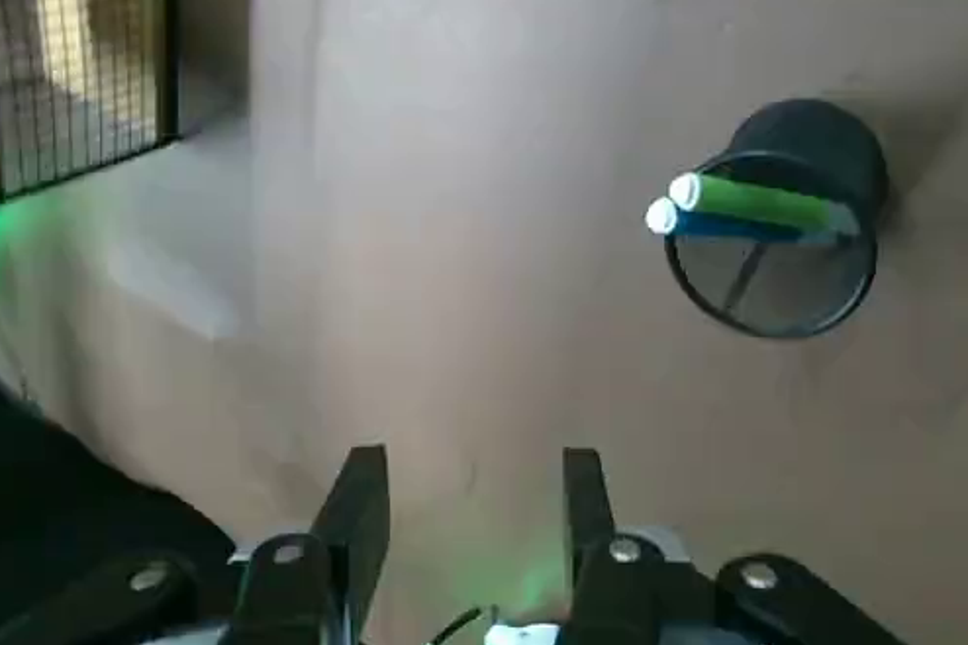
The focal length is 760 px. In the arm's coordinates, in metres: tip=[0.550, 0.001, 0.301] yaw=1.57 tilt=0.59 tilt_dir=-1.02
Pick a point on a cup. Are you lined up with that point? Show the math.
Cup: at (829, 153)
Going straight down, the gripper lands at: (752, 157)
Gap right in the picture: about 0.028 m
Gap up in the picture: about -0.001 m
Picture right, in the arm's axes = (cos(yaw), sin(yaw)) = (cos(1.57), sin(1.57)) = (0.001, 1.000)
Picture up, in the arm's axes = (-sin(yaw), cos(yaw)) = (-1.000, 0.001)
Move = gap right * picture right + gap up * picture up = 0.028 * (0.001, 1.000) + (-0.001) * (-1.000, 0.001) = (0.001, 0.028) m
Goal = tip + move = (0.550, 0.001) + (0.001, 0.028) = (0.551, 0.029) m
Length of the move = sqrt(0.001^2 + 0.028^2) = 0.028 m
Lined up (within 0.02 m)? 0.028 >= 0.02, so no
